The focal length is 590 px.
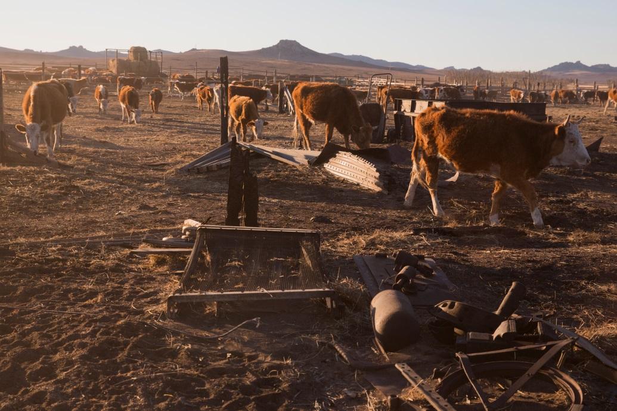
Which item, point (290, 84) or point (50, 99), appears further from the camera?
point (290, 84)

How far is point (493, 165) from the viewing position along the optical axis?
28.6 ft

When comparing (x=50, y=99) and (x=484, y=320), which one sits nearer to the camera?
(x=484, y=320)

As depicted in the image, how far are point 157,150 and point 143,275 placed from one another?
10249 mm

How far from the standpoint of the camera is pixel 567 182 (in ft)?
39.8

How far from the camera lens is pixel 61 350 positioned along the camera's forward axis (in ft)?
15.2

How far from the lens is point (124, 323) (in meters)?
5.13

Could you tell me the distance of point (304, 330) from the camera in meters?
5.20

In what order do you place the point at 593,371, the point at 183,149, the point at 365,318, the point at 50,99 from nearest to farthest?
1. the point at 593,371
2. the point at 365,318
3. the point at 50,99
4. the point at 183,149

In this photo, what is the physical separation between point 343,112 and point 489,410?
12.0m

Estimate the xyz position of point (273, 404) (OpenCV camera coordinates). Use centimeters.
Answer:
(-24, 136, 407)

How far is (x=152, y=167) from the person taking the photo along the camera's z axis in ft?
45.0

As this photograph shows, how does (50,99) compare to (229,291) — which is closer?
(229,291)

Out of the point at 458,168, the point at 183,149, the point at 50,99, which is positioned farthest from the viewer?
the point at 183,149

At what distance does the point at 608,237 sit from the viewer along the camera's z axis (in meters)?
8.13

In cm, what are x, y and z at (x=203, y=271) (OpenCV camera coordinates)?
(-106, 67, 601)

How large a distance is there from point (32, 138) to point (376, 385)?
1161cm

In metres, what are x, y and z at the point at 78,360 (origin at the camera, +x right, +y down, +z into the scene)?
(-1.73, 1.17, 4.48)

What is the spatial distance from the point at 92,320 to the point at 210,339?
1090 millimetres

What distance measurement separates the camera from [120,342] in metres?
4.80

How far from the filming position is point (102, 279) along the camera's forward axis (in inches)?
248

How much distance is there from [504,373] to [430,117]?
19.6ft

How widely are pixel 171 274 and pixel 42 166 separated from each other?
25.3 ft
